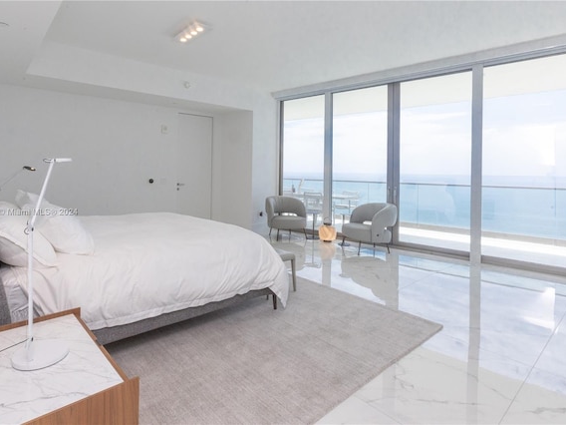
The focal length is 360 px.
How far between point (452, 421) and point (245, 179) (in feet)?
17.9

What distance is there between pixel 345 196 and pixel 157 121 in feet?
11.3

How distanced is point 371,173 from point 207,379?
4655 mm

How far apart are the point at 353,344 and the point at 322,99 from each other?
198 inches

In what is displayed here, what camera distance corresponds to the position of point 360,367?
2224 mm

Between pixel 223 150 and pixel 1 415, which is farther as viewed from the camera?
pixel 223 150

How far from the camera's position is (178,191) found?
643 cm

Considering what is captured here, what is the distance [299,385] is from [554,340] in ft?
6.40

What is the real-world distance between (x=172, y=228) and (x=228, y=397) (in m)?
1.60

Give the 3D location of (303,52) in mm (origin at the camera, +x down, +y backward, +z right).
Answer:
(-2023, -4560, 253)

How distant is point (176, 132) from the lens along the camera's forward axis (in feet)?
20.4

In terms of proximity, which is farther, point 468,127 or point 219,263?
point 468,127

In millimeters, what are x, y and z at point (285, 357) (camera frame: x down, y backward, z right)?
(935, -2323, 14)

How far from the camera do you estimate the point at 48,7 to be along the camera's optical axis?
2.40 metres

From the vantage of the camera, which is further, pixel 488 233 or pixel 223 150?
pixel 223 150

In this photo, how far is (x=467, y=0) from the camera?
3.22 m

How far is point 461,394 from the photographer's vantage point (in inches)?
78.0

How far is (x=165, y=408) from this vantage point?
1785mm

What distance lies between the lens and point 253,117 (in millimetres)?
6558

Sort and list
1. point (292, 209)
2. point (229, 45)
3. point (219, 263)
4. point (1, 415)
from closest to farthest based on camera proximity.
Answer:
point (1, 415), point (219, 263), point (229, 45), point (292, 209)

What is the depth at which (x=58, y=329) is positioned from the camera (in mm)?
1547

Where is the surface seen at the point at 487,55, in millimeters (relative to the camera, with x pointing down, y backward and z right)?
(-1934, -4533, 2516)

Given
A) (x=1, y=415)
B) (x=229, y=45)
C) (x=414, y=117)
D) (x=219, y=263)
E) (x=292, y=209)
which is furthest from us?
(x=292, y=209)
